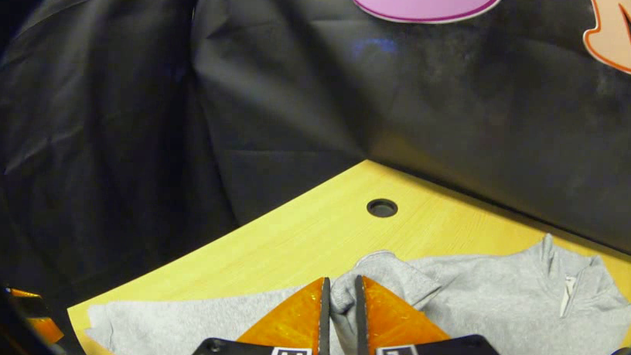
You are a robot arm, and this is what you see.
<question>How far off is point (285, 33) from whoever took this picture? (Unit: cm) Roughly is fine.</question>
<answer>41 centimetres</answer>
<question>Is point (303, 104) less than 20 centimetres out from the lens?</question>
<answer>No</answer>
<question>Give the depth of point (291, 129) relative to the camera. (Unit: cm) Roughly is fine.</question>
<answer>53 centimetres</answer>
